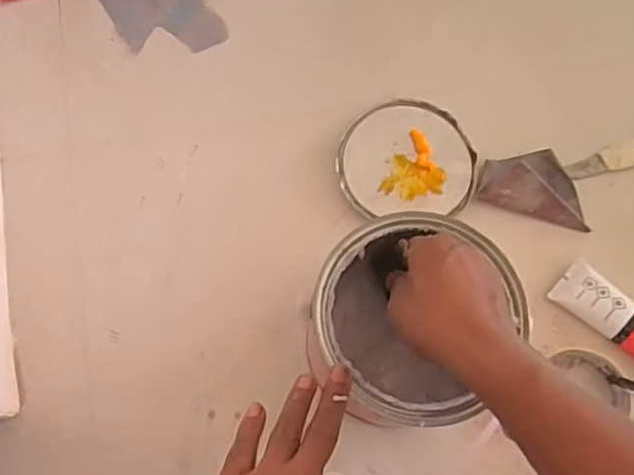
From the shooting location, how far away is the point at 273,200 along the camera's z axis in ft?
2.006

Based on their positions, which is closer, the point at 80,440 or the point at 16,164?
the point at 80,440

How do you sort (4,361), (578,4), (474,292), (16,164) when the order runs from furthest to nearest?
(578,4) → (16,164) → (4,361) → (474,292)

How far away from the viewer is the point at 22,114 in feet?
2.065

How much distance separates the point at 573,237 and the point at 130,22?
529 millimetres

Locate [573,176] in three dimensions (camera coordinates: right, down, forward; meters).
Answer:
(0.266, -0.064, 0.638)

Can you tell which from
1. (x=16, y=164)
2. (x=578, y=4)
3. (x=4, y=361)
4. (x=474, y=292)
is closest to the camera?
(x=474, y=292)

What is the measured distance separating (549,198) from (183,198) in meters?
0.368

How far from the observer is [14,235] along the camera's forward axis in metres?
0.597

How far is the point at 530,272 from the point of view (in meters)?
0.598

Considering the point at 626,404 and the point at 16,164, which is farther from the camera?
the point at 16,164

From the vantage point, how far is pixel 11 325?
57.2cm

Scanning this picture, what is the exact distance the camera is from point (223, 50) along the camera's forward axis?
0.670 metres

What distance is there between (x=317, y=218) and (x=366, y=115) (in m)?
0.124

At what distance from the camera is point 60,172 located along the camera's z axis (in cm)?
61.9

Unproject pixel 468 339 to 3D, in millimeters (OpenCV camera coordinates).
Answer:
(86, 58, 347)

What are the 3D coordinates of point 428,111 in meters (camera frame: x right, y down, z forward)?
(0.118, -0.133, 0.642)

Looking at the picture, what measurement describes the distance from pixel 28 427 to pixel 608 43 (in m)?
0.744

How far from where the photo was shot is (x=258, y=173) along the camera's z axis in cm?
62.2

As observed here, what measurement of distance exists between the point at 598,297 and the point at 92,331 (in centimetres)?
48.5

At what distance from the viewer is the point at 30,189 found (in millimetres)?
610

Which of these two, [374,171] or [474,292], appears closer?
[474,292]

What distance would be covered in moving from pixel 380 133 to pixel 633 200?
269mm
